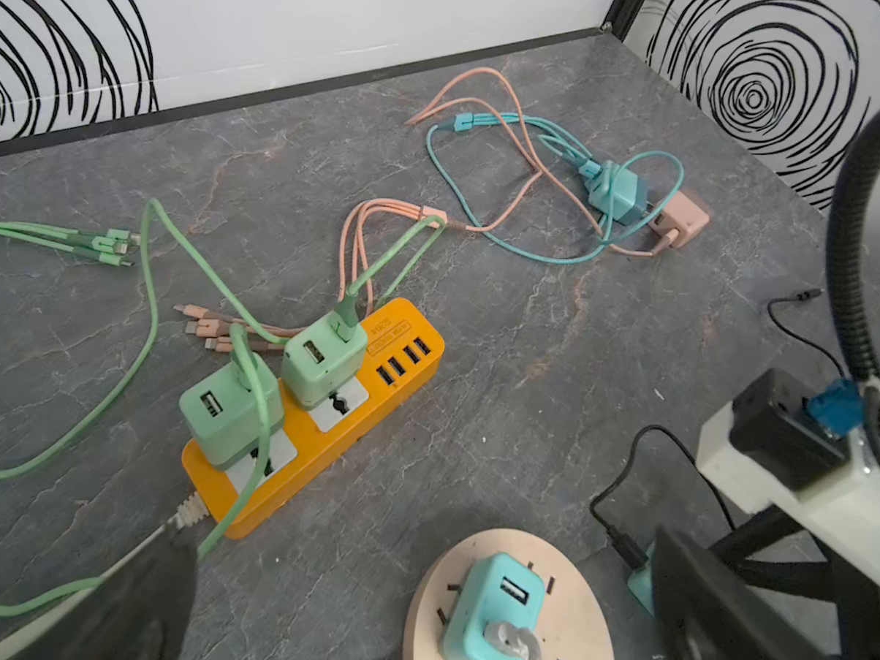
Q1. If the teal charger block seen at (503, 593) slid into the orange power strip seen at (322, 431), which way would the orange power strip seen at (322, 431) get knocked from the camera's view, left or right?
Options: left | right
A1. left

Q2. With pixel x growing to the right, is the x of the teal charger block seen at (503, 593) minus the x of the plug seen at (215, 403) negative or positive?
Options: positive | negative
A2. positive

